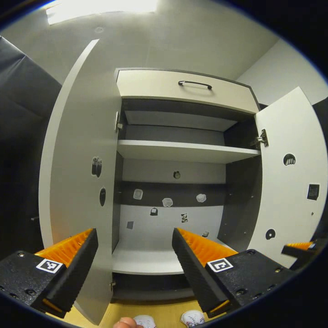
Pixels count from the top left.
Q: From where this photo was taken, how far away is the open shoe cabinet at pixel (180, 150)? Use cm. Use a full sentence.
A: The depth of the open shoe cabinet at pixel (180, 150) is 39.0cm.
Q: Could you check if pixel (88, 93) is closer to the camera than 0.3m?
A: yep
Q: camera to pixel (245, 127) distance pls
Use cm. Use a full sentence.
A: The camera is separated from pixel (245, 127) by 45.5cm.
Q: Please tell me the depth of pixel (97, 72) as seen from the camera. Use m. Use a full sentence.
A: From where the picture was taken, pixel (97, 72) is about 0.171m away.
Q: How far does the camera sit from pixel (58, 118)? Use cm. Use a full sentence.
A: The z-distance from the camera to pixel (58, 118) is 10.4cm.
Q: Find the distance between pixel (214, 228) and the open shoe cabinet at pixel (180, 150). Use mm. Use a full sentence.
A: A string stretched from pixel (214, 228) to the open shoe cabinet at pixel (180, 150) would measure 443mm.
